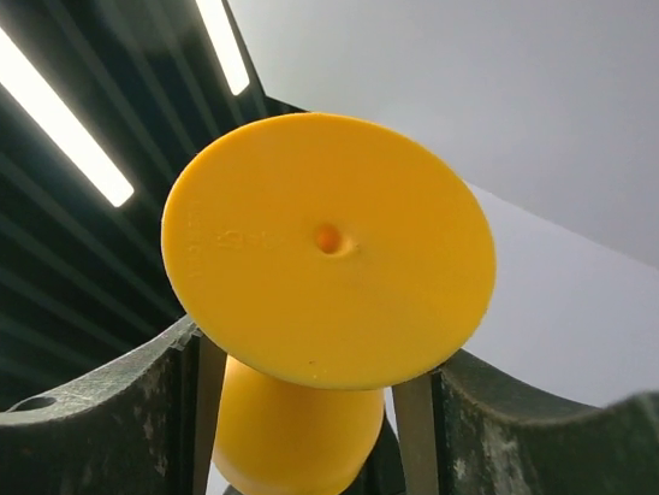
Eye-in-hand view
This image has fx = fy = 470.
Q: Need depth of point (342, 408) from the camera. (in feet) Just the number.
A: 0.5
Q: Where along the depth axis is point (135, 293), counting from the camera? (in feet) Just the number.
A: 7.8
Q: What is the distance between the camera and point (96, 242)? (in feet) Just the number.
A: 6.6
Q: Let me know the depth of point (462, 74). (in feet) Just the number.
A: 2.2
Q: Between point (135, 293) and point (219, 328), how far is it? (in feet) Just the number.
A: 8.3
